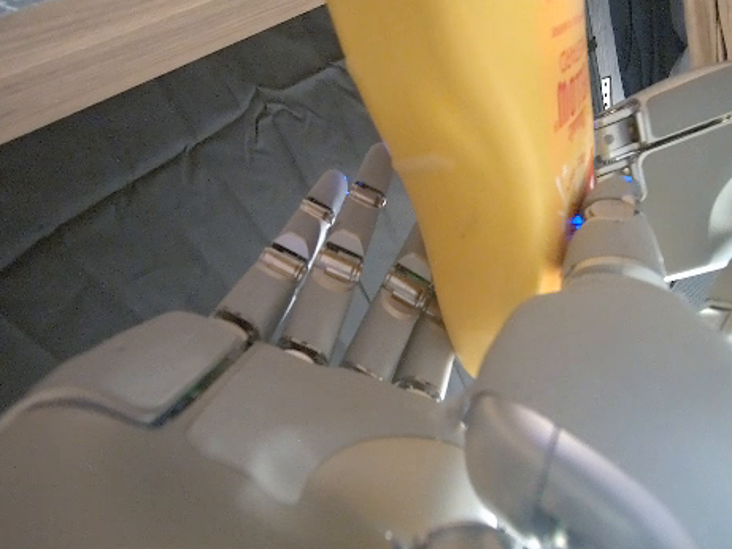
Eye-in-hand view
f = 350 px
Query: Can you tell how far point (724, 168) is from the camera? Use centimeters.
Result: Approximately 15.4 cm.
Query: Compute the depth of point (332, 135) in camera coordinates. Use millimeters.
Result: Point (332, 135) sits about 572 mm away.
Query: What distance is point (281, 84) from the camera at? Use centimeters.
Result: I'd estimate 52.4 cm.
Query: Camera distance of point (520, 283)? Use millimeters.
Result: 92 mm.
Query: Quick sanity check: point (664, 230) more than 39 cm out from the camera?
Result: no
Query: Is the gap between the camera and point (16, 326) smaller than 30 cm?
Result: no
